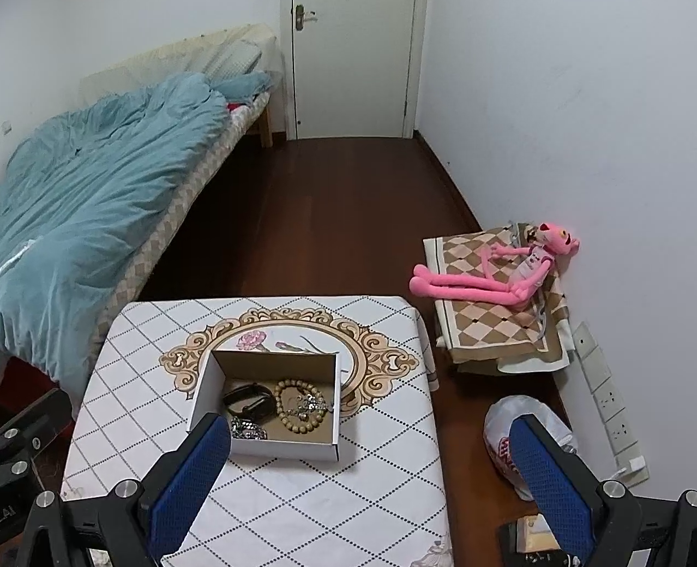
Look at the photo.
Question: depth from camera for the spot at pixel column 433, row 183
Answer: 185.6 cm

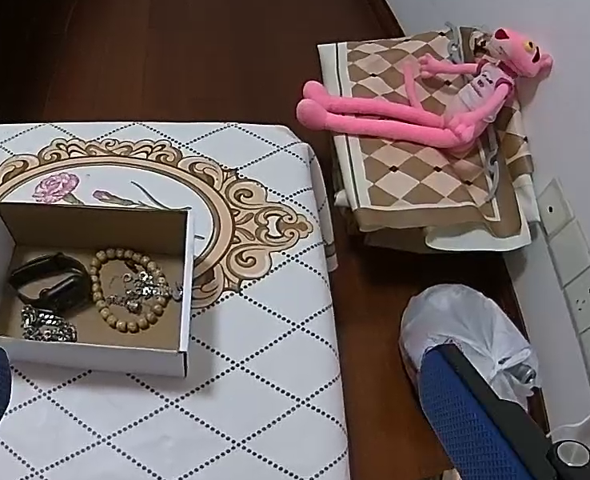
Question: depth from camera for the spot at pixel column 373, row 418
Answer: 83.5 cm

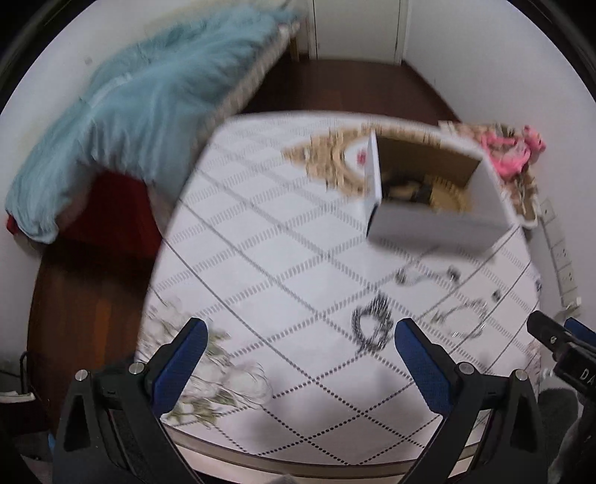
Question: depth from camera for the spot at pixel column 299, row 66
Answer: 152.9 cm

